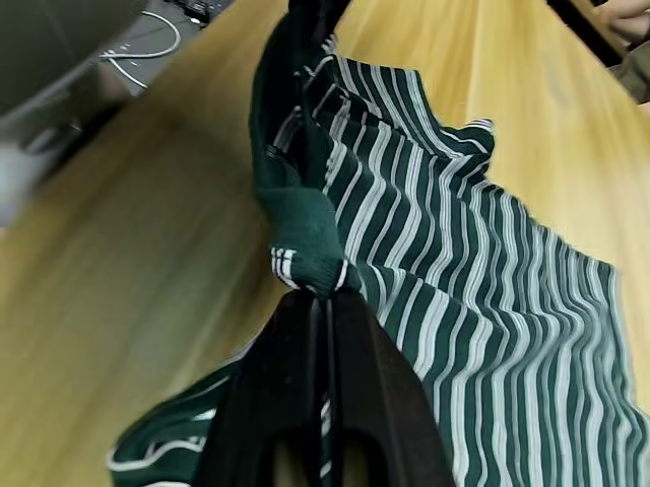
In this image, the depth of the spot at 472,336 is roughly 8.0in.
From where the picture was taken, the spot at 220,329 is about 6.2in away.
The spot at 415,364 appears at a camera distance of 6.9in.
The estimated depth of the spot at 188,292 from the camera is 6.2in.
